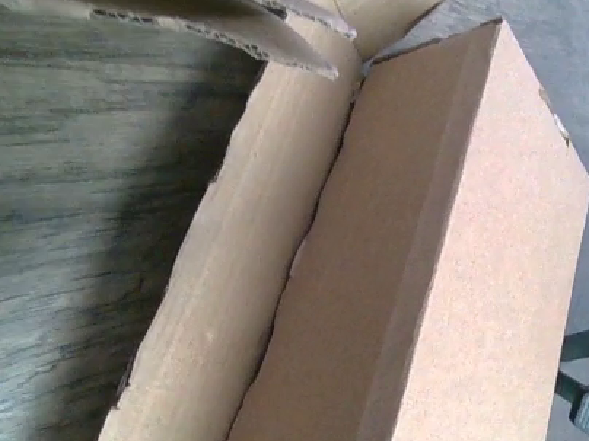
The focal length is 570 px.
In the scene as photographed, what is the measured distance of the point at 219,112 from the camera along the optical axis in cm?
16.7

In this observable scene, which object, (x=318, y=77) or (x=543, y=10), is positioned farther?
(x=543, y=10)

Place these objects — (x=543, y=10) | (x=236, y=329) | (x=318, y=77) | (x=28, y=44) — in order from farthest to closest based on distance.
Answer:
(x=543, y=10) > (x=318, y=77) > (x=236, y=329) > (x=28, y=44)

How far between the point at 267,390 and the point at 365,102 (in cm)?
10.0

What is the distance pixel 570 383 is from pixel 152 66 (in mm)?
225

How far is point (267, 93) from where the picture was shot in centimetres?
17.0

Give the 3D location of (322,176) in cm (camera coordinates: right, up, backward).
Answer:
(0.9, 1.4, -18.5)

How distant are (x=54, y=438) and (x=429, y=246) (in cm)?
10.0

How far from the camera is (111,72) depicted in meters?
0.145

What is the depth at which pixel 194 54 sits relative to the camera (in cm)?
16.2

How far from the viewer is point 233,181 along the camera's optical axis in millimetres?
161

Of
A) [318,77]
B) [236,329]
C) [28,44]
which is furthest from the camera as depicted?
[318,77]

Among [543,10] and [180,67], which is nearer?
[180,67]

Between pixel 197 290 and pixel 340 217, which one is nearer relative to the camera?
pixel 197 290

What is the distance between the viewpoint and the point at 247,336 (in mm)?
160

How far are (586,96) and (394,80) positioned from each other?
0.239 metres

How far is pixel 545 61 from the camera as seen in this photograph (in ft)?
1.061

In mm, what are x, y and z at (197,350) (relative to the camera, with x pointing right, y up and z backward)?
(-25, -34, -149)

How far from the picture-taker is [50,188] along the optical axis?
0.133 m

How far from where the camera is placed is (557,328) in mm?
196

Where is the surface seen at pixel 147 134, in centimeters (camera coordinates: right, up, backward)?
(-3.7, 2.2, -15.1)

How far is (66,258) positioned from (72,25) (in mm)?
54

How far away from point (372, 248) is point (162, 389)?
0.066 metres
